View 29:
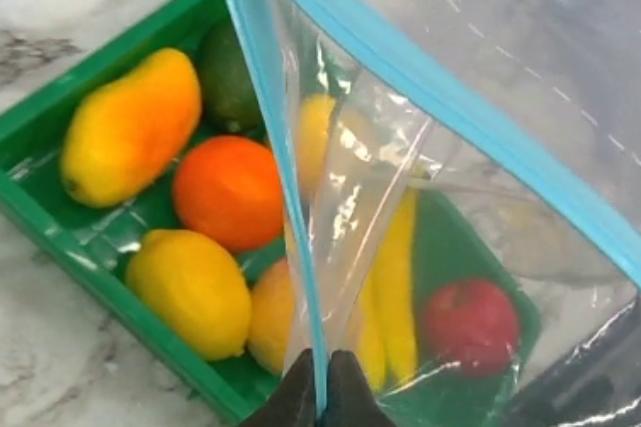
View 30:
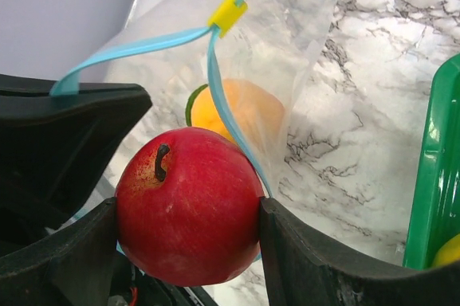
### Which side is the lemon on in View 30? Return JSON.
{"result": "right"}

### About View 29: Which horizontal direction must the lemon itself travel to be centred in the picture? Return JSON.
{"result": "right"}

